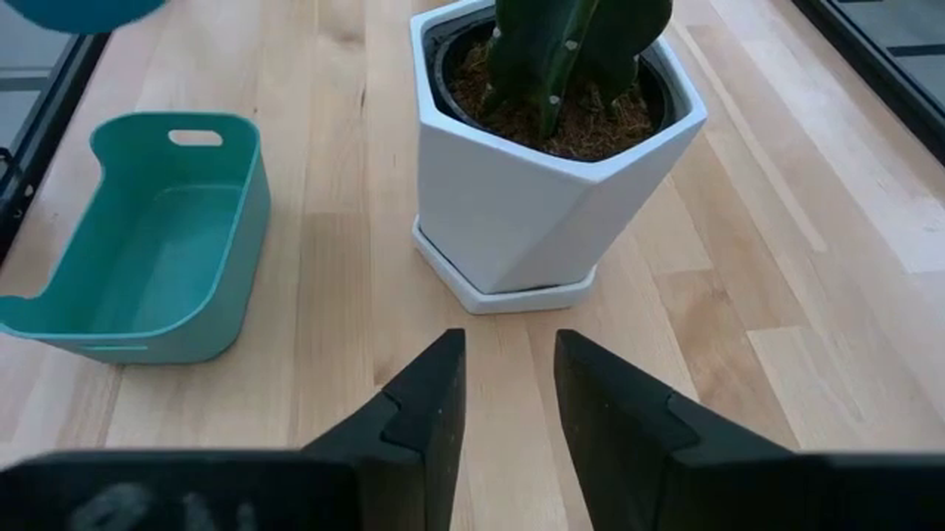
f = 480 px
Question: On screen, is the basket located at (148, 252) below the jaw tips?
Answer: No.

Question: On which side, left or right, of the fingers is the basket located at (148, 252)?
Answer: Left.

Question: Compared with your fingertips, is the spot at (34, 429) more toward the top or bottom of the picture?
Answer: Bottom.

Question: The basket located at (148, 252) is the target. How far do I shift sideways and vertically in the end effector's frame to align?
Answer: Left: 22.4 centimetres / down: 4.7 centimetres.

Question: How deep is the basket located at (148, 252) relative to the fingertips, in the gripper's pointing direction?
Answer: 19.8 centimetres.

